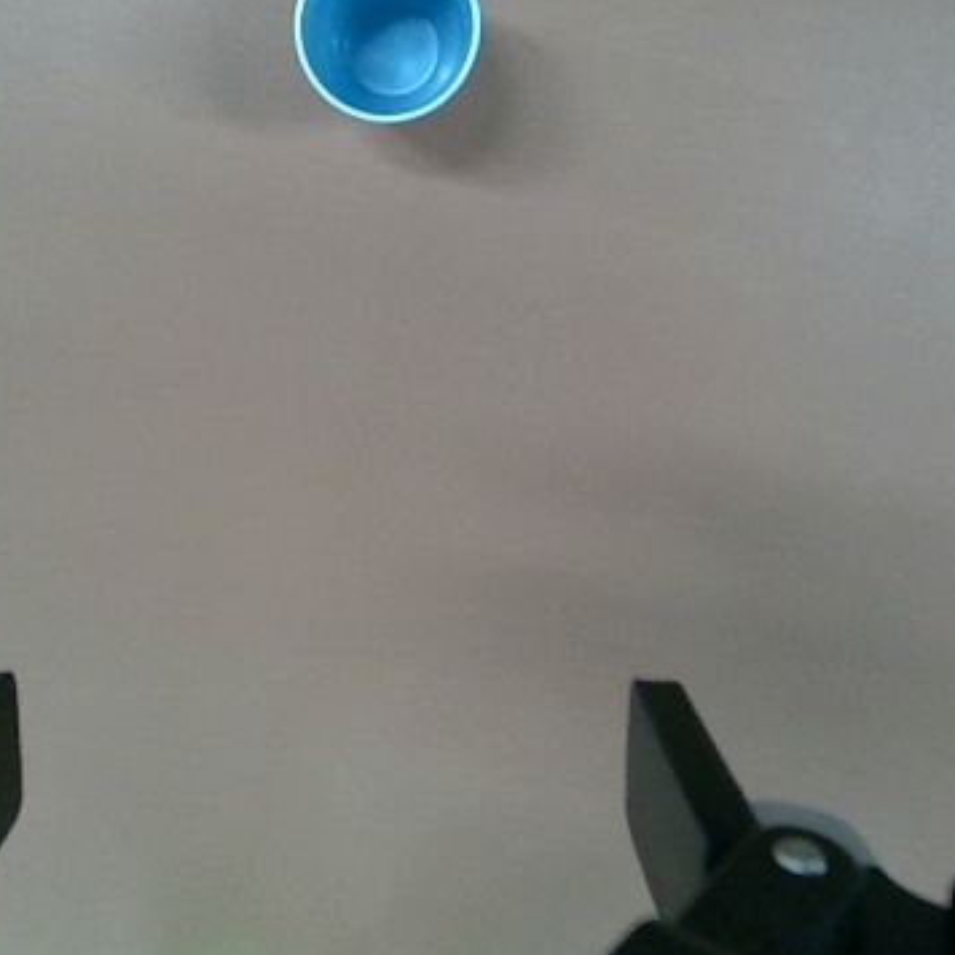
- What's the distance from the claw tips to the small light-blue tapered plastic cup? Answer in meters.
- 0.433 meters
